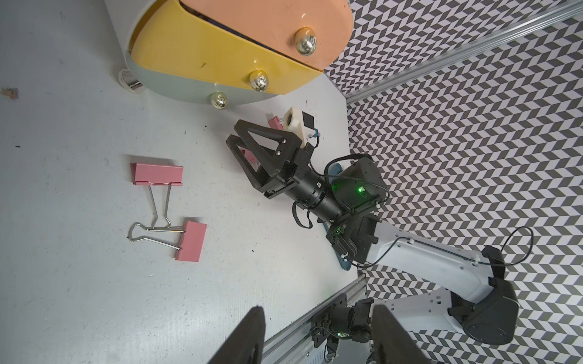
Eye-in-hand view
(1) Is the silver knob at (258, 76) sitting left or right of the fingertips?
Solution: left
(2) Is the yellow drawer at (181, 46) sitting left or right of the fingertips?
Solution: left
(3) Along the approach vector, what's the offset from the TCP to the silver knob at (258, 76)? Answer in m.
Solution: 0.210
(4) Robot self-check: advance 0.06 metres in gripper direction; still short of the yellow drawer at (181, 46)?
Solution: yes
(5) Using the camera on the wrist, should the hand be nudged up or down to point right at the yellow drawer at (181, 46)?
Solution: up
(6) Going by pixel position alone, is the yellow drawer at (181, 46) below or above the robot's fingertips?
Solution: above
